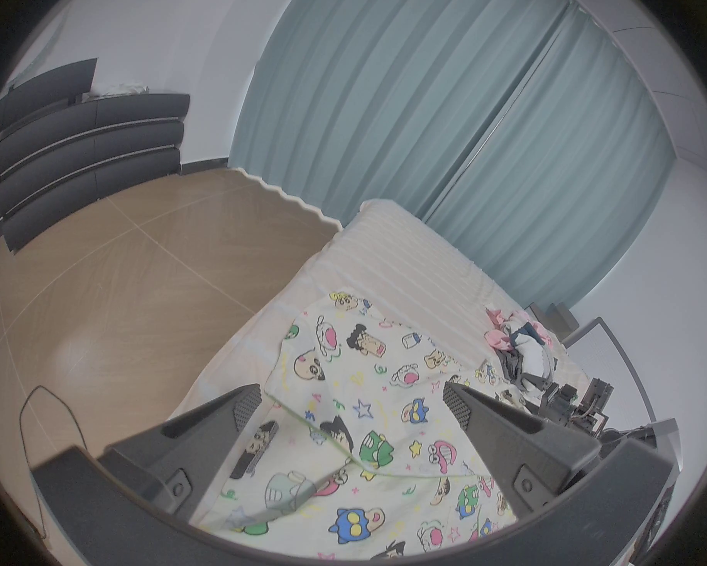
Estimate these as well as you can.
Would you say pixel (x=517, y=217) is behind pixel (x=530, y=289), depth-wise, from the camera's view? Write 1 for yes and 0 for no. 0
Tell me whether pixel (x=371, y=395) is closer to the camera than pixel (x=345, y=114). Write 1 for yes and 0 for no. 1
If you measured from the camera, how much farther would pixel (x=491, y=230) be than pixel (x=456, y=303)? Around 66.6 centimeters
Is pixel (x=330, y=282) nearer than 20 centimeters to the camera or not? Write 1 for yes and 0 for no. 0
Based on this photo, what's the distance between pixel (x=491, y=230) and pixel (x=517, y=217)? Around 21.8 centimeters
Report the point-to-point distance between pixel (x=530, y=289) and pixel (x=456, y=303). Around 147.2 centimeters
